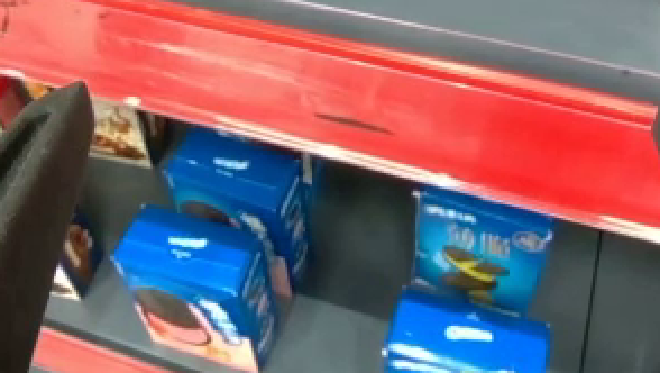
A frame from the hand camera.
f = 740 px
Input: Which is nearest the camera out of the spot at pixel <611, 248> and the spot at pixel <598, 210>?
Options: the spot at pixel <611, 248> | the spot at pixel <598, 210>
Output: the spot at pixel <598, 210>
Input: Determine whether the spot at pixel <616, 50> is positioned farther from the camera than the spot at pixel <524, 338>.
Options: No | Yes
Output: No
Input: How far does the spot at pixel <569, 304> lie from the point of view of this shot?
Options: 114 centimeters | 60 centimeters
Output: 60 centimeters
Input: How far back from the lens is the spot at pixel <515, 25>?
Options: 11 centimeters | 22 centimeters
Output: 22 centimeters
